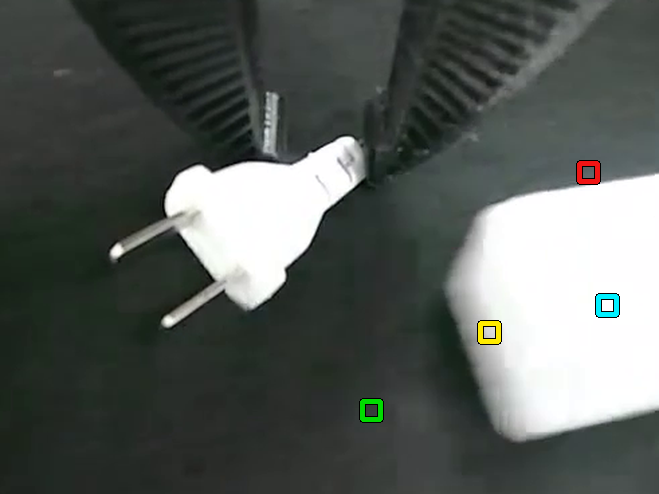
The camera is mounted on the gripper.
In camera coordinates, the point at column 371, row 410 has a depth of 3.5 in.
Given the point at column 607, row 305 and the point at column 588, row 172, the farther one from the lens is the point at column 588, row 172.
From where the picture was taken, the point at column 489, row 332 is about 3.8 in away.
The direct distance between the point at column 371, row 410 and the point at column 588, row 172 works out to 2.5 in.
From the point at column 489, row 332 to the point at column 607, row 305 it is 0.7 in.
